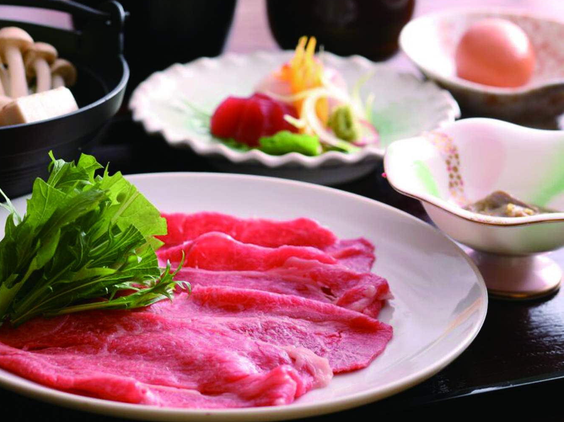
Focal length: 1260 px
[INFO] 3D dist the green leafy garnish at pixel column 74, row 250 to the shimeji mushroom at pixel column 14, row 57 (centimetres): 18.0
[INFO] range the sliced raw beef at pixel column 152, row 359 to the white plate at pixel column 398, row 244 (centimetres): 14.0
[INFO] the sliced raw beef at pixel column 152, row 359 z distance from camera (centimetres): 48.2
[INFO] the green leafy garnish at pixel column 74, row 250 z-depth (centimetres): 49.1
